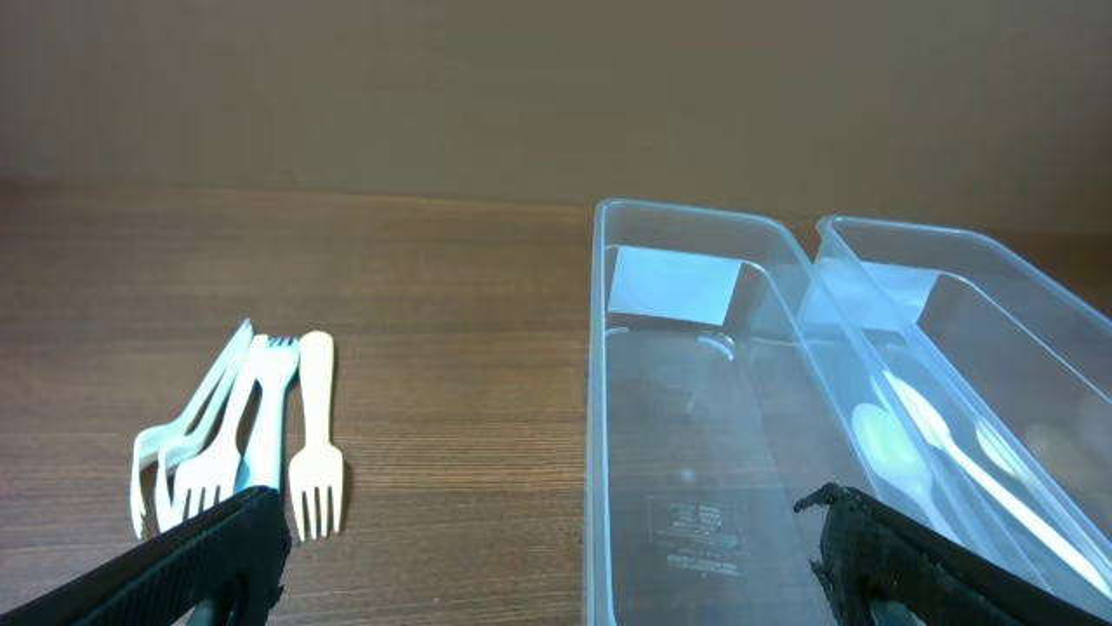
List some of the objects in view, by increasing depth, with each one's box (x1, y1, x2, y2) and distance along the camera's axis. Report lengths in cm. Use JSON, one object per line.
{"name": "white plastic fork", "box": [174, 334, 268, 520], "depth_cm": 26.6}
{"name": "white plastic fork", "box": [155, 336, 252, 532], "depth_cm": 27.9}
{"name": "white plastic fork", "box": [130, 320, 254, 539], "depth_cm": 28.1}
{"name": "white plastic fork", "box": [288, 330, 344, 543], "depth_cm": 28.2}
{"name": "white plastic fork", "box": [236, 337, 299, 490], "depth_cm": 29.1}
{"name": "clear plastic bin", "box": [815, 217, 1112, 617], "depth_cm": 37.9}
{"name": "clear plastic bin", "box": [584, 200, 1018, 626], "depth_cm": 39.0}

